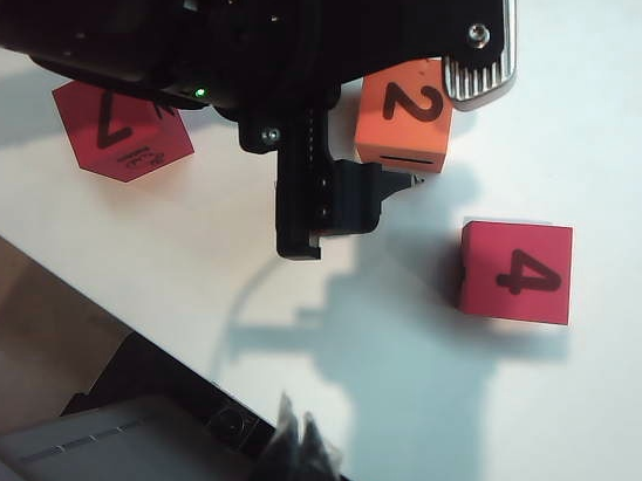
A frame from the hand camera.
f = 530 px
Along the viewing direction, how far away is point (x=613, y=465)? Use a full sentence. From the viewpoint of this photo, point (x=613, y=465) is 12 in away.
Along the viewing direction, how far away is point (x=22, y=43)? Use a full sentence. From the viewpoint of this photo, point (x=22, y=43) is 6 in away.
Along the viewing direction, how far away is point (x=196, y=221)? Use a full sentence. From the viewpoint of this photo, point (x=196, y=221) is 14 in away.
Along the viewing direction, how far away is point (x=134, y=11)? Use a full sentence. From the viewpoint of this photo, point (x=134, y=11) is 6 in away.
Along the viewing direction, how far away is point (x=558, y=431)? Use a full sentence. From the viewpoint of this photo, point (x=558, y=431) is 12 in away.
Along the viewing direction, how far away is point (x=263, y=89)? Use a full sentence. From the viewpoint of this photo, point (x=263, y=89) is 8 in away.
